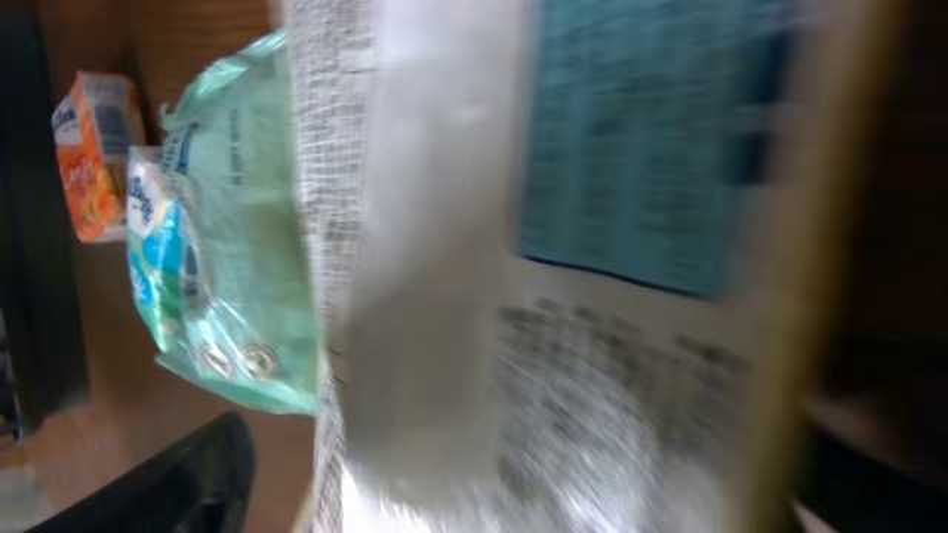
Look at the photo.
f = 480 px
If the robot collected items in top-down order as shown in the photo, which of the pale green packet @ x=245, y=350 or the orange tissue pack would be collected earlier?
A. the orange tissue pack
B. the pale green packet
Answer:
A
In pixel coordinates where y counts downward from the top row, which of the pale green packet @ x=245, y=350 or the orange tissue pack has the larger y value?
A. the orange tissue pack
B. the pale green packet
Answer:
B
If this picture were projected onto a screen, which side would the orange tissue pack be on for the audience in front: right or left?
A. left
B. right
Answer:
A
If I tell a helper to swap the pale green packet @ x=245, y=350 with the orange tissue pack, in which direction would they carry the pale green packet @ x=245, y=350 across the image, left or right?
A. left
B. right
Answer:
A
